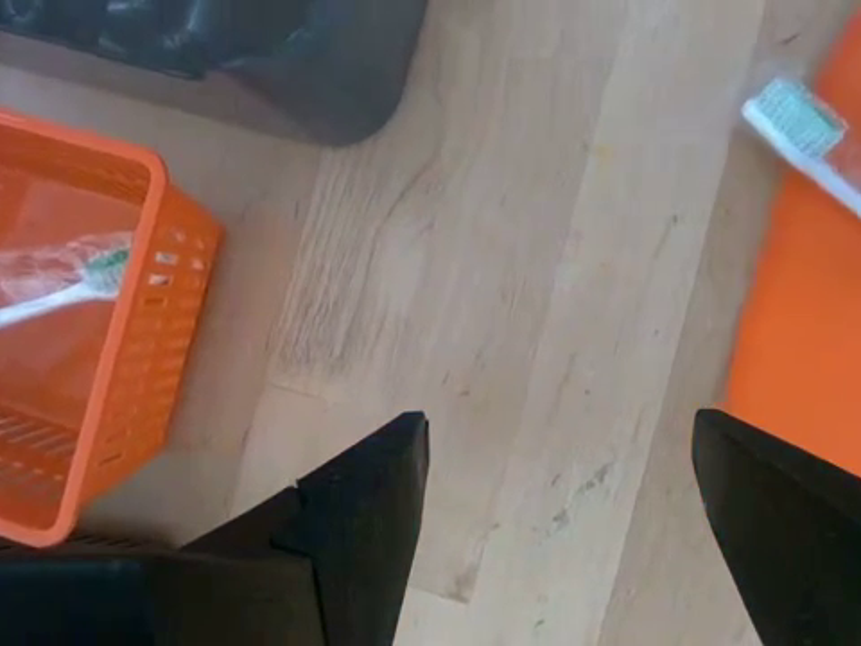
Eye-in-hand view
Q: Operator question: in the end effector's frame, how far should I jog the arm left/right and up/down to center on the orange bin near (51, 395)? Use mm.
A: left by 178 mm and down by 41 mm
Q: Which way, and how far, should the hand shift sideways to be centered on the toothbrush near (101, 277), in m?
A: left by 0.145 m
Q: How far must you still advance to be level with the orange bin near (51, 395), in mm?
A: approx. 95 mm
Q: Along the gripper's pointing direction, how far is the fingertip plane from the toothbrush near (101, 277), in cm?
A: approx. 9.0 cm
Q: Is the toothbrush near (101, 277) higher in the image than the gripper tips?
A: yes
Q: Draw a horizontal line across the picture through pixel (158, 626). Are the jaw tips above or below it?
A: above
